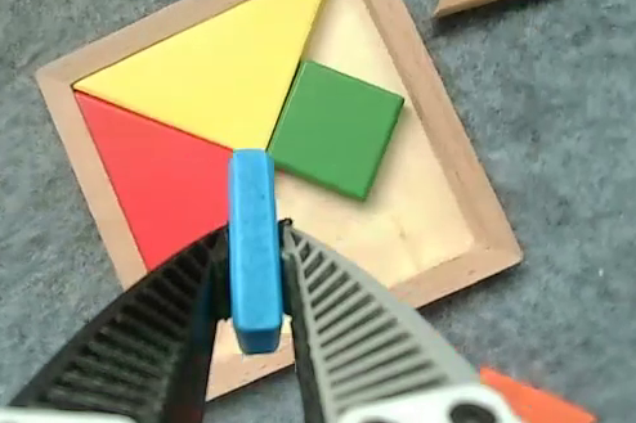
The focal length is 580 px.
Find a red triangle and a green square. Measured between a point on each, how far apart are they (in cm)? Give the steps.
Red triangle: pixel (165, 184), depth: about 18.9 cm
Green square: pixel (337, 127), depth: about 18.6 cm
Offset in the image plane: about 5.9 cm
Depth offset = 18.9 - 18.6 = 0.3 cm
Straight-line distance = sqrt(offset in the image plane^2 + depth offset^2) = sqrt(5.9^2 + 0.3^2) = 5.9 cm
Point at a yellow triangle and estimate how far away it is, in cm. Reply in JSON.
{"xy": [224, 68], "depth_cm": 19.0}
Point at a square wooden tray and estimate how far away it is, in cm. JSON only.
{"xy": [438, 104], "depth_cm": 18.6}
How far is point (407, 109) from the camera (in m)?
0.19
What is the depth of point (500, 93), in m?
0.19
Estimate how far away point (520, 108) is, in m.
0.19
